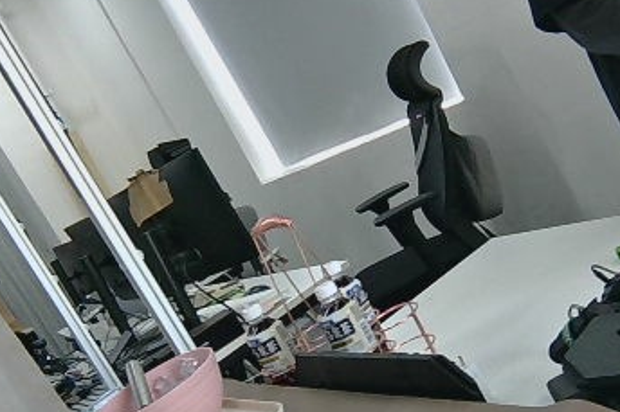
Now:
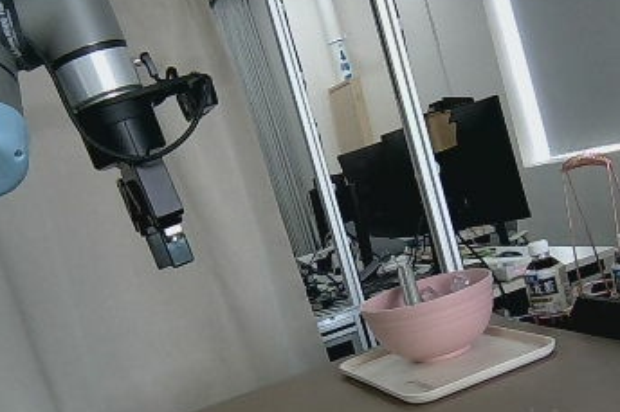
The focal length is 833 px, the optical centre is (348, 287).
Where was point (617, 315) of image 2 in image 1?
[331, 367]
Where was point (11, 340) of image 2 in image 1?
out of view
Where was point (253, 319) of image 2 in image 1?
out of view
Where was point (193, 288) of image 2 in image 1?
out of view
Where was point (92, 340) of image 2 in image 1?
out of view
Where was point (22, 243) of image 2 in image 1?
out of view
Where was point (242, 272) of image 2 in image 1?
out of view
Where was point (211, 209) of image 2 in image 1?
out of view
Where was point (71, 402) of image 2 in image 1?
out of view
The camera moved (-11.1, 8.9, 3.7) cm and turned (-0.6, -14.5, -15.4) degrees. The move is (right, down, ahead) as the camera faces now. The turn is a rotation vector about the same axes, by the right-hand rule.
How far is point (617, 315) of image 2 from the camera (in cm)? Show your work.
In image 1: (331, 367)
Lens distortion: small
Without the rotation = (331, 367) rotated by (0.6, 14.5, 15.4) degrees = (522, 381)
Parallax in x = 522 - 617 = -95 px
Pixels from centre = 522 - 348 = 174 px
Depth = (focal length × move right - pixels from centre × move ahead) / parallax = (833 × (-11.1) - 174 × 3.7) / (-95) = (-9246.3 - 643.8) / (-95) = -9890.1 / (-95) = 104.1 cm
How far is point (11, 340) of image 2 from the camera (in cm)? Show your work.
In image 1: out of view, so can't triangulate
Depth by eye ≈ 178.9 cm
